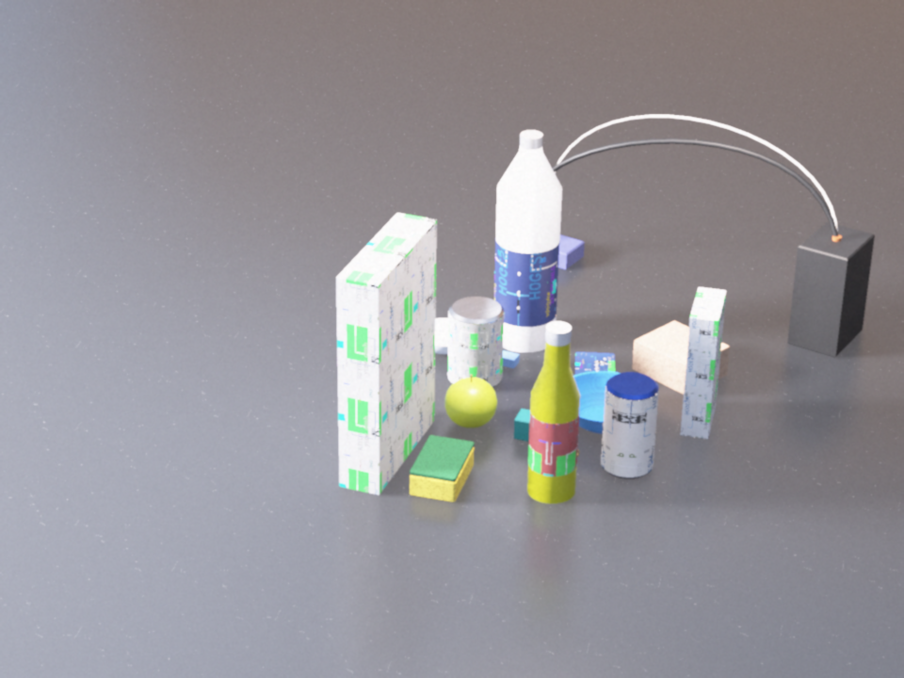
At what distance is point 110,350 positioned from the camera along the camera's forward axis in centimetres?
276.9

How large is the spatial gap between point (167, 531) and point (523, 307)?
634 millimetres

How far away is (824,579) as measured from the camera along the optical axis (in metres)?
2.316

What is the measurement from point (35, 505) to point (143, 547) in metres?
0.169

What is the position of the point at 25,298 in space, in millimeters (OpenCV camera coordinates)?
(-622, -58, 2900)

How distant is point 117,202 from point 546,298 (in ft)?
2.688

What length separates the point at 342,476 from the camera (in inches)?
97.03

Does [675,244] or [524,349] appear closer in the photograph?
[524,349]

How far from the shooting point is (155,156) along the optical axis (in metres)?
3.357

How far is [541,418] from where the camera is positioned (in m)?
2.394

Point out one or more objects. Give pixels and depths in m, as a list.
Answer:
- can (476, 340): 2.642 m
- box (386, 351): 2.387 m

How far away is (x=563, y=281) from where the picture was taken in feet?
9.759

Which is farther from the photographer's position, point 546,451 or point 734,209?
point 734,209

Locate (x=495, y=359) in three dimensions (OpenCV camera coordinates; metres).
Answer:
(0.059, 0.027, 2.669)

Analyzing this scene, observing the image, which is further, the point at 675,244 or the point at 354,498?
the point at 675,244

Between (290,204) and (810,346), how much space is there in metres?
0.893

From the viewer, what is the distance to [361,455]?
243.9 centimetres

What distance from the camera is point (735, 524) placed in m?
2.412
